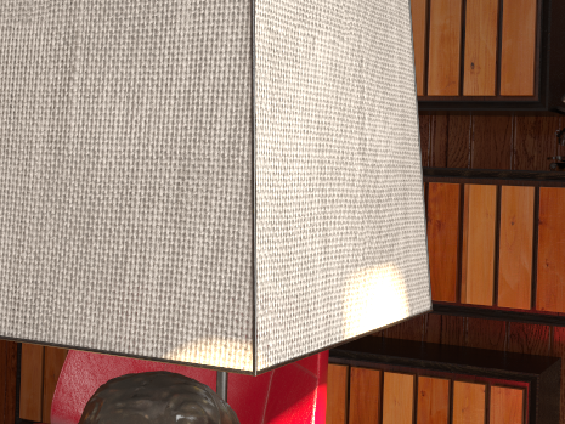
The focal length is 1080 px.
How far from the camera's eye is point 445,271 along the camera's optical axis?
2.91 metres

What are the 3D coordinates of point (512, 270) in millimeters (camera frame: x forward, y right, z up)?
(2838, 578, -146)

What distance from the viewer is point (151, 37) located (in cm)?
60

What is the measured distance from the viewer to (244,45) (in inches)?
22.6

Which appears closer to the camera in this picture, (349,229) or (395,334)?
(349,229)

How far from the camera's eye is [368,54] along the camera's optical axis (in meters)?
0.74

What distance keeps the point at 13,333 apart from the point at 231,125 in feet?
0.60

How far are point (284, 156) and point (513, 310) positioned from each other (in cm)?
236

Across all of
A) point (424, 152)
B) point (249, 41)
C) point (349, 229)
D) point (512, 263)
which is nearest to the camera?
point (249, 41)

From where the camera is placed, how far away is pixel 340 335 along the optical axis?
67 cm

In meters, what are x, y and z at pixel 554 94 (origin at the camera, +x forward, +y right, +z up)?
(2.88, 0.70, 0.31)

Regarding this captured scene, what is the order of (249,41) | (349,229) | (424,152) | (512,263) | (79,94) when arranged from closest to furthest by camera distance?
1. (249,41)
2. (79,94)
3. (349,229)
4. (512,263)
5. (424,152)

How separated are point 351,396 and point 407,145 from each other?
2.28 m

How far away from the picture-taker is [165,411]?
2.45 ft

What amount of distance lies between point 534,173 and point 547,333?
54 cm

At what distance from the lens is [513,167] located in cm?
315

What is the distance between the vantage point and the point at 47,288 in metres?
0.62

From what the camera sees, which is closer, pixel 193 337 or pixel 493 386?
pixel 193 337

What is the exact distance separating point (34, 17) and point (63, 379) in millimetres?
1733

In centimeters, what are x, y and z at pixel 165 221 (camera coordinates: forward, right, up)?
(59, -6, -1)

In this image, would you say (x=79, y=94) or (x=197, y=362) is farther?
(x=79, y=94)

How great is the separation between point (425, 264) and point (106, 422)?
10.6 inches

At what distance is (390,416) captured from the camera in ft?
9.78
